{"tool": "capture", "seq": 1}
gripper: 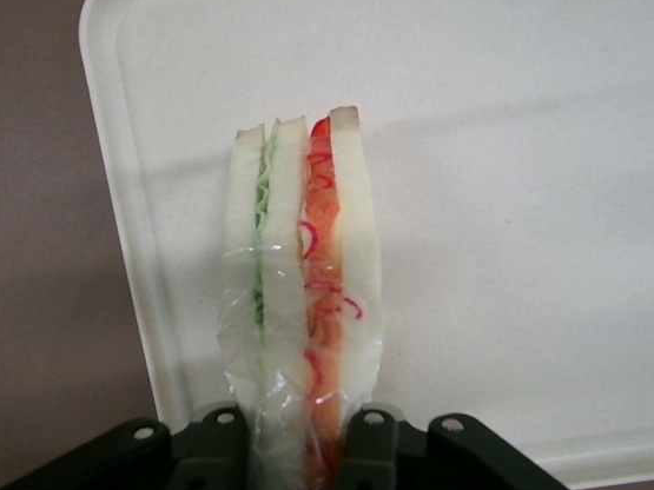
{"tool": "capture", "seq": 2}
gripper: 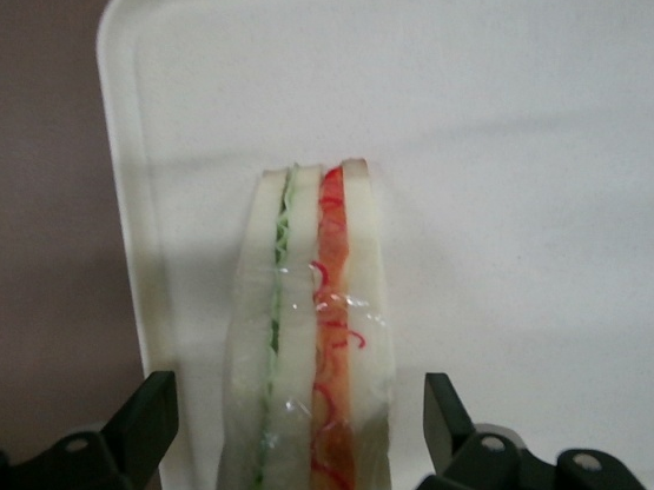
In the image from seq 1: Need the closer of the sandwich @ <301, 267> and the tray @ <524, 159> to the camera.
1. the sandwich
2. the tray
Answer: 1
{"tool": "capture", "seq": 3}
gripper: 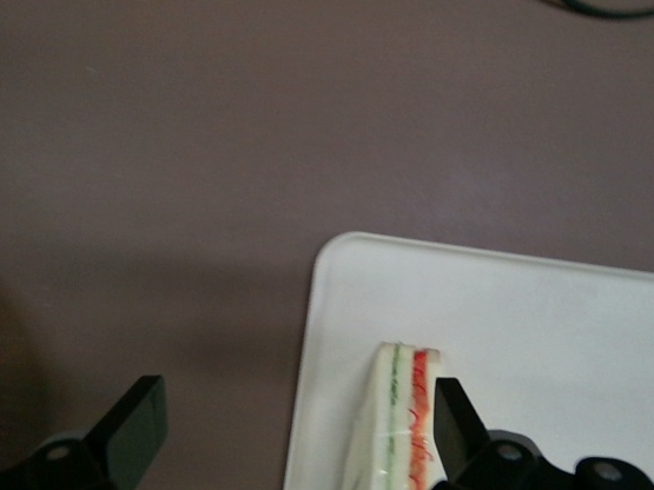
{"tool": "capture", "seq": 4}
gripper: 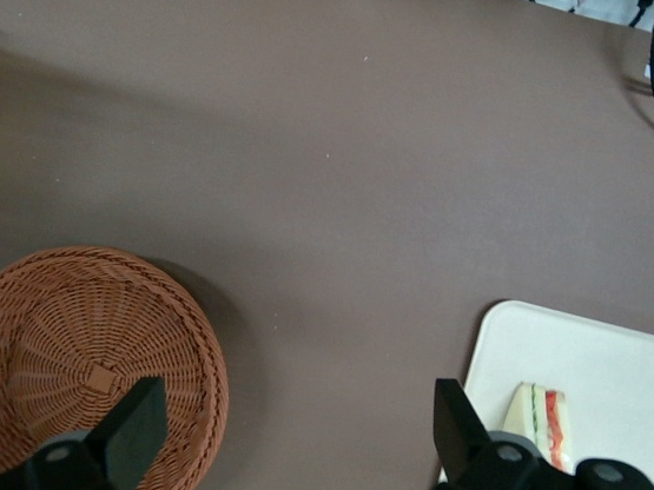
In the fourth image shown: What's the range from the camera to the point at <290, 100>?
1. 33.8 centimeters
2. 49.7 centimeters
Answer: 2
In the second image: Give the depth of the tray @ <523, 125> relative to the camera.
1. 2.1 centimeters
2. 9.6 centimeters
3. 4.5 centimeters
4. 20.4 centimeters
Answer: 4
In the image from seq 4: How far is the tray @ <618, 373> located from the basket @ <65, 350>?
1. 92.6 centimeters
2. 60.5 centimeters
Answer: 2
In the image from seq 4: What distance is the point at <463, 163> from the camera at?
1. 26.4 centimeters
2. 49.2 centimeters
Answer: 2
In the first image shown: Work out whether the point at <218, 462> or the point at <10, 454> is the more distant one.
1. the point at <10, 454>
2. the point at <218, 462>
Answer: 1
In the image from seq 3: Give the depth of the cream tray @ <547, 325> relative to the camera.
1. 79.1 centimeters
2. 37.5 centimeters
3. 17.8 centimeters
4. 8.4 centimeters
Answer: 2
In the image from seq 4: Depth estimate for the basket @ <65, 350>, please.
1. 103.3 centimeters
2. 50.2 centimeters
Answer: 2
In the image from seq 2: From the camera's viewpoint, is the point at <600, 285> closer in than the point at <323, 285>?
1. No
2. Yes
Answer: 1
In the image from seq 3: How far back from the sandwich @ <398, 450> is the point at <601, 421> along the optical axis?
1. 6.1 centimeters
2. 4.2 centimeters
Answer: 1
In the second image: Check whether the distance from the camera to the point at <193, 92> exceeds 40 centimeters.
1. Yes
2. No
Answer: 2
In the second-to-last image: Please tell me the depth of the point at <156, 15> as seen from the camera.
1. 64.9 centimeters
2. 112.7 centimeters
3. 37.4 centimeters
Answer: 3
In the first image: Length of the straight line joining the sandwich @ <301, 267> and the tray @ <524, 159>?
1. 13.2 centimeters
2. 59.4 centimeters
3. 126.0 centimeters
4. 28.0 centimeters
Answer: 1
